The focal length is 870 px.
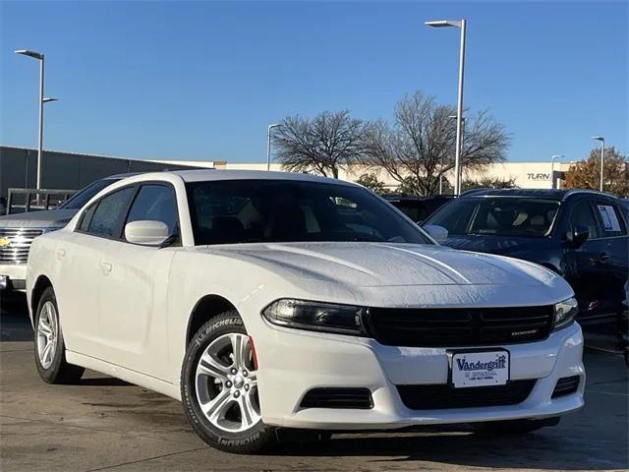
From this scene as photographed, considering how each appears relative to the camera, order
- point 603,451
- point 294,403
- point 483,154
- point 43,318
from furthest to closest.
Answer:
point 483,154, point 43,318, point 603,451, point 294,403

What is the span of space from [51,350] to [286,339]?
3091 millimetres

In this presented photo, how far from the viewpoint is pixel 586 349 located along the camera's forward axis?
9250 mm

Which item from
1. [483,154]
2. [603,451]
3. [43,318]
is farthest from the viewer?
[483,154]

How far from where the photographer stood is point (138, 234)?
5.29 m

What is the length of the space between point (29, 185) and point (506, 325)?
4447 centimetres

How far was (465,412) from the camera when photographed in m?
4.26

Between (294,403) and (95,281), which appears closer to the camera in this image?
(294,403)

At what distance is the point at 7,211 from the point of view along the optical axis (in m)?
15.0

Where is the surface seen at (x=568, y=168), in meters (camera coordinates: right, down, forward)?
(19.69, -5.22, 67.44)

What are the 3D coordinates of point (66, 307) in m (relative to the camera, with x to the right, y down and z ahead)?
(-1.80, 0.52, 6.33)

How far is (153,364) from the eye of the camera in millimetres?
5211

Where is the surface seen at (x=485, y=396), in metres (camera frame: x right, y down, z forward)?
(0.85, 0.80, 4.34)

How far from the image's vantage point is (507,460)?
15.5ft

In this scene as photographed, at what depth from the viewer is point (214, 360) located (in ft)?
15.3

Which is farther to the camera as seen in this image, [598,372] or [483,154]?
[483,154]

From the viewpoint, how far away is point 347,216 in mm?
5820

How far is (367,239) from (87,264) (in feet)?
6.51

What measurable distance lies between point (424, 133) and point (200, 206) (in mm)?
38388

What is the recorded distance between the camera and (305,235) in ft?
18.0

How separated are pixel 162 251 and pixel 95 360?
1095 millimetres

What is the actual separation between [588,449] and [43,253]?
4.28 m

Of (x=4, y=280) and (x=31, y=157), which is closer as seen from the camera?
(x=4, y=280)
